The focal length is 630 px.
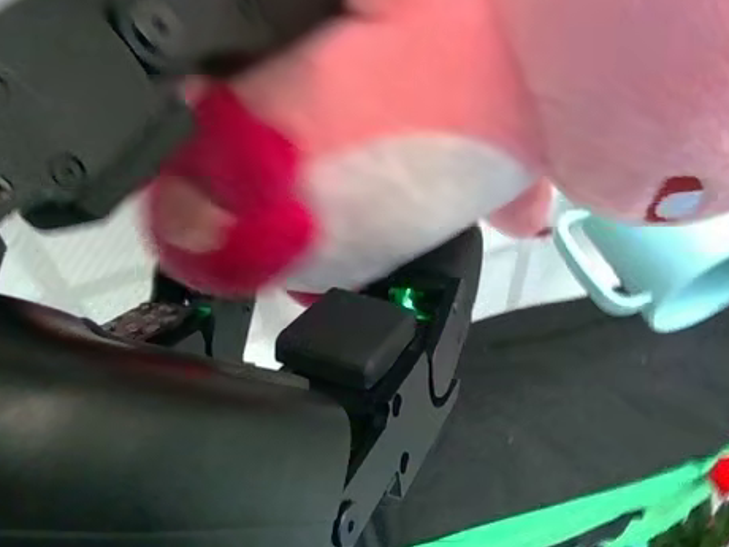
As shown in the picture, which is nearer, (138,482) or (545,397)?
(138,482)

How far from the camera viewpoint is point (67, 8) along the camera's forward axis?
0.069 m

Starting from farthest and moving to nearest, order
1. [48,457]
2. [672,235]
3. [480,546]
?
[480,546] > [672,235] > [48,457]

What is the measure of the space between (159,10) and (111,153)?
0.060 feet

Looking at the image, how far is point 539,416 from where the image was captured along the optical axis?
77.0cm

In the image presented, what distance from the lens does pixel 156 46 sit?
76mm

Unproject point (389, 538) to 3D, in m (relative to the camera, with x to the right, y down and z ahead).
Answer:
(0.027, 0.292, 0.694)

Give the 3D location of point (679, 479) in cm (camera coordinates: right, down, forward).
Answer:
(40.7, 26.7, 80.8)

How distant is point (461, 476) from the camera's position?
28.77 inches

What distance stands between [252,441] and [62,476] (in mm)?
22

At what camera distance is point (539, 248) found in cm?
41.0

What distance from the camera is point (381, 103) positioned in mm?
99

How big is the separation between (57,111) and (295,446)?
0.160 feet

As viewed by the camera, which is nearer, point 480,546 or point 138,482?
point 138,482

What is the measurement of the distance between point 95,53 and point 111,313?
270 millimetres

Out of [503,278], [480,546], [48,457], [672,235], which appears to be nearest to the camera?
[48,457]

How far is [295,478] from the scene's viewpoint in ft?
0.264

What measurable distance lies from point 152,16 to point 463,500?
0.717 meters

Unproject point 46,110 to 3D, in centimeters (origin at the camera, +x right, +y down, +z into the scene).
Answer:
(-3.5, -1.8, 6.9)

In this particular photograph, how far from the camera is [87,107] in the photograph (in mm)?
72

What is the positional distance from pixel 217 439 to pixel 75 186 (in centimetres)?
3.3

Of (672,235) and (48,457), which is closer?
(48,457)

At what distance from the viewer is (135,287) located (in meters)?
0.311
